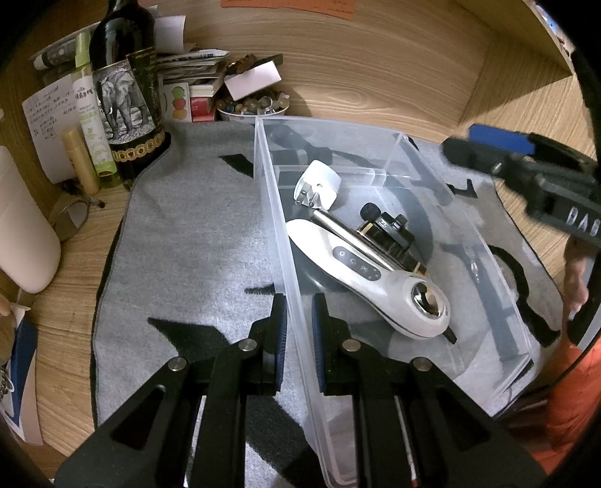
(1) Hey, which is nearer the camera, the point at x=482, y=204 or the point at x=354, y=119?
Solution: point at x=482, y=204
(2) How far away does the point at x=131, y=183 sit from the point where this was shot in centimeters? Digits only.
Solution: 20.3
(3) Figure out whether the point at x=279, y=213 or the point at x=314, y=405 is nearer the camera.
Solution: point at x=314, y=405
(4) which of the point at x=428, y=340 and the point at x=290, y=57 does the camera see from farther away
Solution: point at x=290, y=57
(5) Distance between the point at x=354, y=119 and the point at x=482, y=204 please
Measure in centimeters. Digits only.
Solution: 28.9
